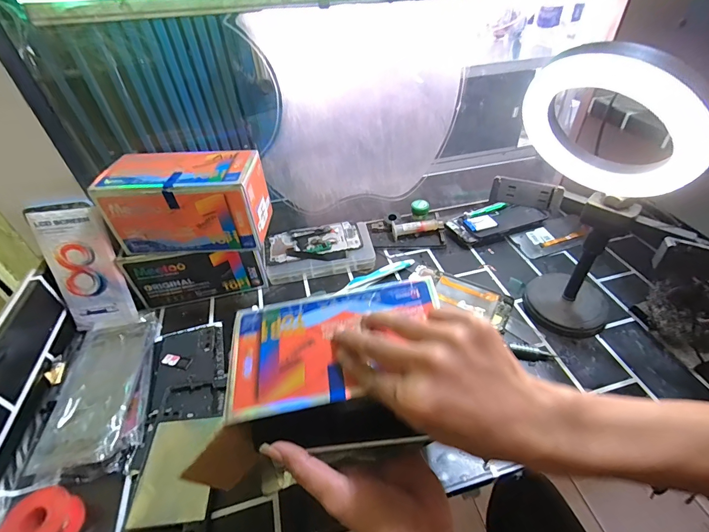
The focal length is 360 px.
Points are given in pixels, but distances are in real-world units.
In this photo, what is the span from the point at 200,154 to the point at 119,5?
0.160m

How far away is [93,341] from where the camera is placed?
46.4cm

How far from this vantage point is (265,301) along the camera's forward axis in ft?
1.765

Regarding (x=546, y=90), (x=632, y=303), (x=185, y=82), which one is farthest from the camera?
(x=185, y=82)

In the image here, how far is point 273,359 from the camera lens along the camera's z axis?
289mm

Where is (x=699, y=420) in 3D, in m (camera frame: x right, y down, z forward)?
(0.209, 0.093, 0.204)

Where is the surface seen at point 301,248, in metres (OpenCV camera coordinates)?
(-0.083, -0.028, 0.583)

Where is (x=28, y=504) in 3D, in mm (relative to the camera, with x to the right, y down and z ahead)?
(-294, 217, 336)

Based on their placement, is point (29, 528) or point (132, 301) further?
point (132, 301)

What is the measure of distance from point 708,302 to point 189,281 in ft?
2.245

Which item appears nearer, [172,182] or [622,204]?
[622,204]

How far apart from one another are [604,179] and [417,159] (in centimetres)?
29.8

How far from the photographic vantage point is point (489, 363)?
21.3cm

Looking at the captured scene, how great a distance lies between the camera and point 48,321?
18.53 inches

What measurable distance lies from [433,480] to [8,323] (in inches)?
18.92

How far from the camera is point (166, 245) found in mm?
474

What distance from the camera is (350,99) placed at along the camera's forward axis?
51.5 centimetres

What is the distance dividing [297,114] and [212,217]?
0.194 metres

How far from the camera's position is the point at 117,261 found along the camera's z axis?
487 mm

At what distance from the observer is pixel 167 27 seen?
0.504 m

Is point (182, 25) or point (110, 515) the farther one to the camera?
point (182, 25)

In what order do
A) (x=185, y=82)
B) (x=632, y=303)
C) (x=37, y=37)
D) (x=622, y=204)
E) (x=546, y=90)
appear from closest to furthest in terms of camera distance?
(x=546, y=90), (x=622, y=204), (x=37, y=37), (x=632, y=303), (x=185, y=82)

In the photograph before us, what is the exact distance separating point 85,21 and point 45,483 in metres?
0.469
